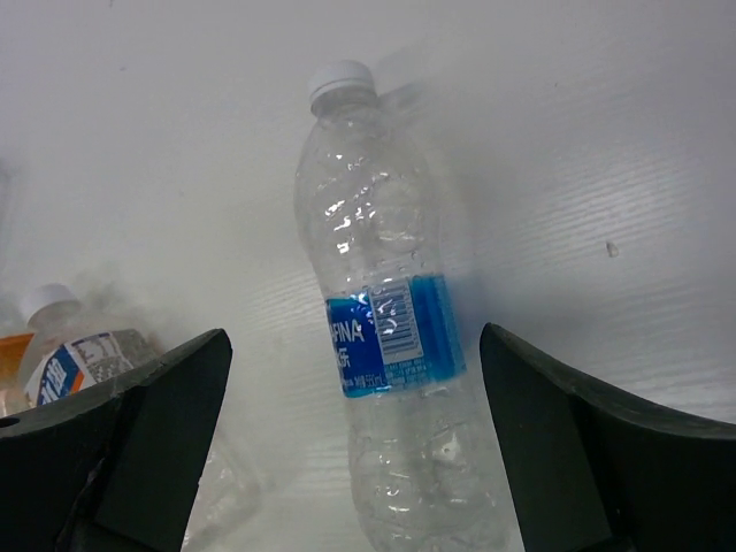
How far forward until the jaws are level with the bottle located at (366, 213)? Approximately 0.059 m
